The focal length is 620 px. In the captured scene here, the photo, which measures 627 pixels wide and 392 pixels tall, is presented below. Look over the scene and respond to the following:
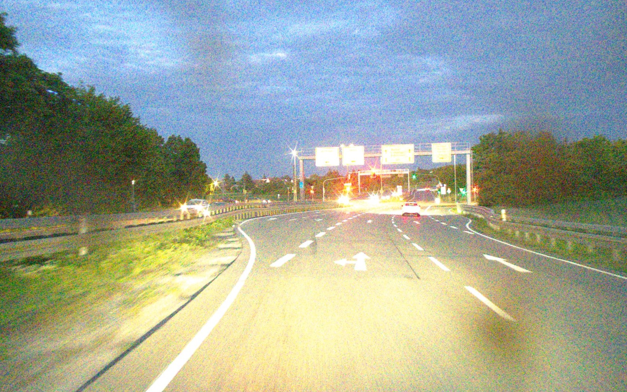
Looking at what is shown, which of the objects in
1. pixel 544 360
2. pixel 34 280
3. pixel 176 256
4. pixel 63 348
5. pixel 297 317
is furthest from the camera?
pixel 176 256

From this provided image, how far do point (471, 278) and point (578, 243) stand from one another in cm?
976

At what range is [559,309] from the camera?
871cm

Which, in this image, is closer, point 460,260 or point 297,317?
point 297,317

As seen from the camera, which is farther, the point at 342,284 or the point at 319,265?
the point at 319,265

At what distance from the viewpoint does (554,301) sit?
369 inches

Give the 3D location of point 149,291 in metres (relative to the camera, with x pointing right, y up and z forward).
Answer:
(-2.71, -1.52, 10.33)

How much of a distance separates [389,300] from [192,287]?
4193 mm

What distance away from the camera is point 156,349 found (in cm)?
633

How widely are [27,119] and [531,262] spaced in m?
28.5

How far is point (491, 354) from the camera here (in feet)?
20.0

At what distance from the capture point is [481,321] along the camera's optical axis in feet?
26.0

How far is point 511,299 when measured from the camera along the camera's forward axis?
968cm

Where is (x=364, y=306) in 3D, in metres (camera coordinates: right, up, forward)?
(0.74, -1.52, 8.92)

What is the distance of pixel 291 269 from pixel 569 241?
12.5 meters

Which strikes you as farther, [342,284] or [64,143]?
[64,143]

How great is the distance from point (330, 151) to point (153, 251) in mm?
63618

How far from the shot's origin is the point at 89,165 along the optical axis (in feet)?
178

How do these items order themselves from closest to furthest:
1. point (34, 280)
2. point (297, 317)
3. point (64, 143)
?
point (297, 317) < point (34, 280) < point (64, 143)

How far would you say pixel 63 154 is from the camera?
41.0m

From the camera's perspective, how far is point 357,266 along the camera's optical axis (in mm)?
14284

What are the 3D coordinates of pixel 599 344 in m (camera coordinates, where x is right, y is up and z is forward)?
(3.09, -1.53, 6.53)

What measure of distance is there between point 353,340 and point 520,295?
451 cm
